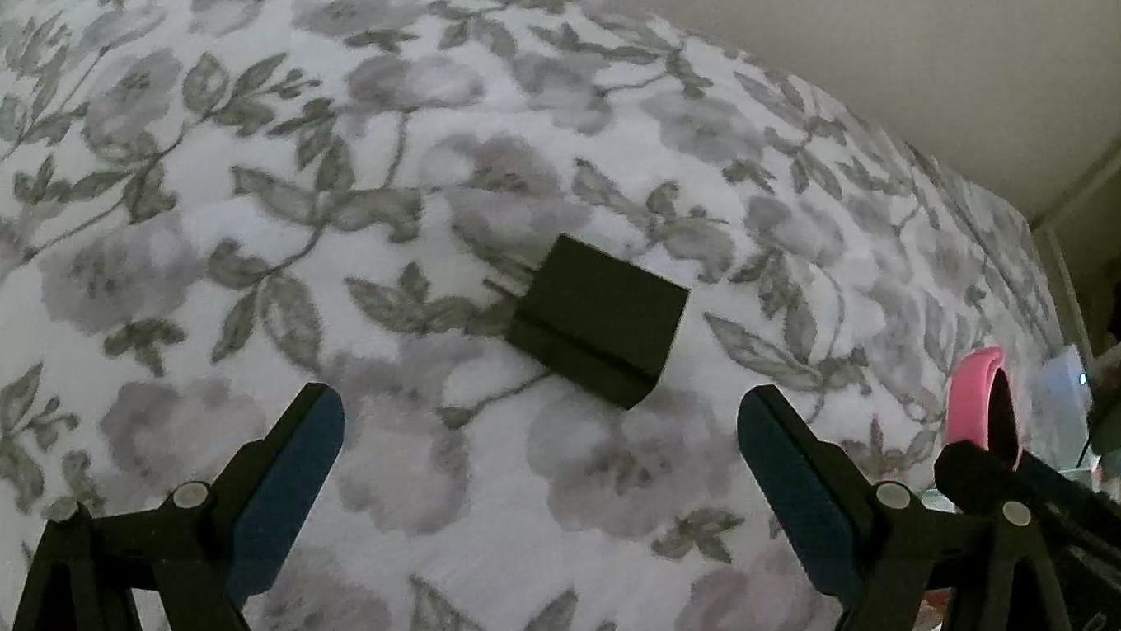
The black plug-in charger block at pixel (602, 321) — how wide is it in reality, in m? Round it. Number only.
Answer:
0.05
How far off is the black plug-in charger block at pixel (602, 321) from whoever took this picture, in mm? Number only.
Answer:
163
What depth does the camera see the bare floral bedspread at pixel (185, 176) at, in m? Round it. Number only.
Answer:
0.18
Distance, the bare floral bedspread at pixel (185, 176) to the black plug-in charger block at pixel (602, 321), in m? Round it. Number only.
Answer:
0.18
